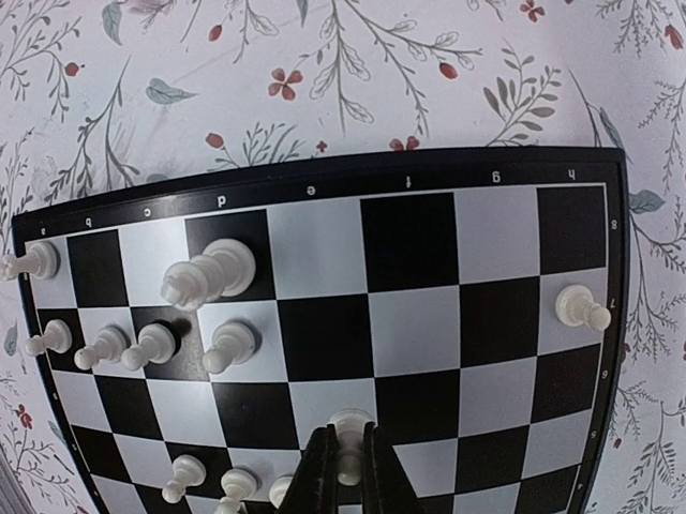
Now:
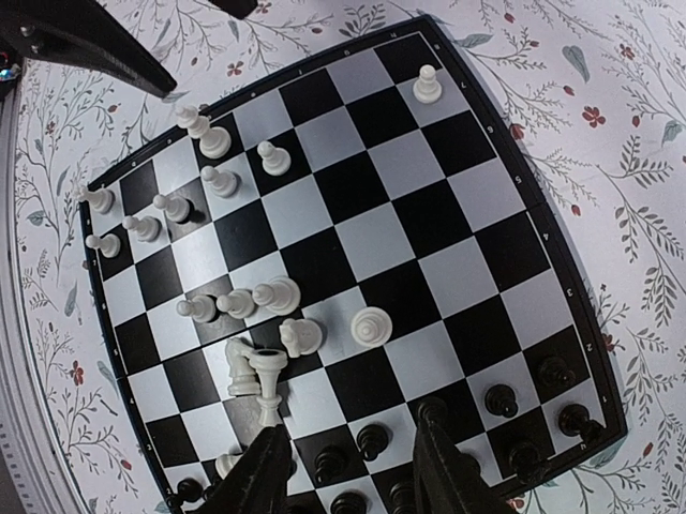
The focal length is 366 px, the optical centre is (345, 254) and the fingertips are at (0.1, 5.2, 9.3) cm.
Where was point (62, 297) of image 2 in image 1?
[2, 330]
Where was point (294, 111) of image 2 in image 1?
[375, 262]
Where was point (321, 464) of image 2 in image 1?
out of view
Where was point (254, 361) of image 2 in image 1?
out of view
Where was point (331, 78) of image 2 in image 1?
[456, 219]
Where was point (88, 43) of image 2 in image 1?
out of view
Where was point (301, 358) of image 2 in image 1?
out of view
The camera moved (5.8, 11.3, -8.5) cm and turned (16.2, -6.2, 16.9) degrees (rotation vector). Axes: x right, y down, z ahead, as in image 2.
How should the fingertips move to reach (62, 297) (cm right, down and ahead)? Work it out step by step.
Same point in image 1: (2, 330)
Lens distortion: too large to triangulate
Depth ≈ 23.2 cm
Right of the camera ≈ -22.7 cm
Down from the camera ≈ 3.4 cm
Offset = (right, down, depth) - fingertips = (-22.7, 3.4, 23.2) - (0.1, 5.2, 9.3) = (-22.8, -1.8, 13.9) cm
Is that point where the fingertips would close? no
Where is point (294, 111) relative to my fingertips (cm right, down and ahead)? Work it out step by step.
Same point in image 1: (375, 262)
Lens distortion: small
Without the rotation = (375, 262) rotated by (-16.2, 6.2, -16.9) degrees = (434, 353)
Disparity in y = 353 - 111 = 242 px
Pixels from centre = 353 - 254 = 99 px
Depth = (focal length · move down - pixels from centre · move ahead) / disparity = (366 · 11.3 - 99 · (-8.5)) / 242 = (4135.8 - (-841.5)) / 242 = 4977.3 / 242 = 20.6 cm
Right of the camera ≈ -3.0 cm
Down from the camera ≈ -8.5 cm
Offset = (right, down, depth) - fingertips = (-3.0, -8.5, 20.6) - (0.1, 5.2, 9.3) = (-3.1, -13.7, 11.3) cm
Is that point where the fingertips would close? no
